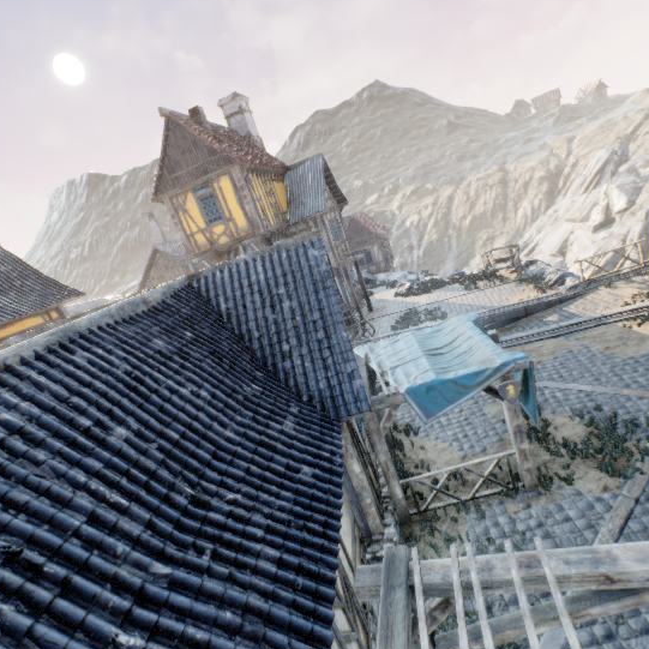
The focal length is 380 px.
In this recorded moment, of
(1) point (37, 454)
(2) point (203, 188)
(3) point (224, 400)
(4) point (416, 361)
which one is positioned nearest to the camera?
(1) point (37, 454)

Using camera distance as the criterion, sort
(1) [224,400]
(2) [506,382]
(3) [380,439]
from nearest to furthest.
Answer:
1. (1) [224,400]
2. (2) [506,382]
3. (3) [380,439]

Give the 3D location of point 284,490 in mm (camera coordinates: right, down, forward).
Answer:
(-466, 1967, 4558)

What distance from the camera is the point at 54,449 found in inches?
136

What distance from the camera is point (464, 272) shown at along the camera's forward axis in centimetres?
2583

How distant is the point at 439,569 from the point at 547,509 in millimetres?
4952

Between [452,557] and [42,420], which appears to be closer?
[42,420]

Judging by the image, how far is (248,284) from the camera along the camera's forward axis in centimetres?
803

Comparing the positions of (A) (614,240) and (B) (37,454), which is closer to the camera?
(B) (37,454)

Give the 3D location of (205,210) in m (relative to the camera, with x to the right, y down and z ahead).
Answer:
(-5.43, -5.23, 17.79)

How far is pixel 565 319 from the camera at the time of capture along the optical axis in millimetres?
15568

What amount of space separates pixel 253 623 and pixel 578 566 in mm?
2908

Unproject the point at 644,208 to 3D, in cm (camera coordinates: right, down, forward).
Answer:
(2756, -1001, 3250)

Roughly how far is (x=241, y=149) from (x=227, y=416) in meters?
17.2

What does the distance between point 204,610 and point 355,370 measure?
4383 millimetres

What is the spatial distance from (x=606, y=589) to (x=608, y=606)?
0.43 feet

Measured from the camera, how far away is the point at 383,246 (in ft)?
120

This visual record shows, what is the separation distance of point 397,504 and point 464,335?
13.3 feet

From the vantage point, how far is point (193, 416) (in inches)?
194

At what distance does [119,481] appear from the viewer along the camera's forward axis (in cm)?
354

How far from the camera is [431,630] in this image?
4.04m

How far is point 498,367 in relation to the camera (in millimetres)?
7087
